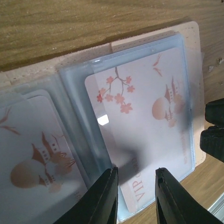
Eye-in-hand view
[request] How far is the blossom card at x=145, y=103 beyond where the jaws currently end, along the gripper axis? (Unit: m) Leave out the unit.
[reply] 0.018
